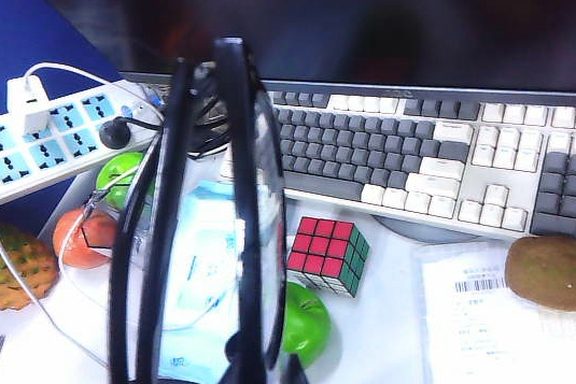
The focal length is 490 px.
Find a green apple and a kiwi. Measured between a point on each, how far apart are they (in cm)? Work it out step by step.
Green apple: pixel (306, 323), depth ≈ 42.8 cm
Kiwi: pixel (553, 272), depth ≈ 37.9 cm
Gap across the image ≈ 19.9 cm
Depth gap = 42.8 - 37.9 = 4.9 cm
Total distance = √(gap across the image² + depth gap²) = √(19.9² + 4.9²) = 20.5 cm
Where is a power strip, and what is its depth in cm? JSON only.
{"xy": [48, 134], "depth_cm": 63.0}
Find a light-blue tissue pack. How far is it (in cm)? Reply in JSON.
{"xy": [204, 275], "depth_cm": 52.2}
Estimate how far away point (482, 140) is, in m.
0.472
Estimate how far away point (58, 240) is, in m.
0.598
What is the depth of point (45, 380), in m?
0.584
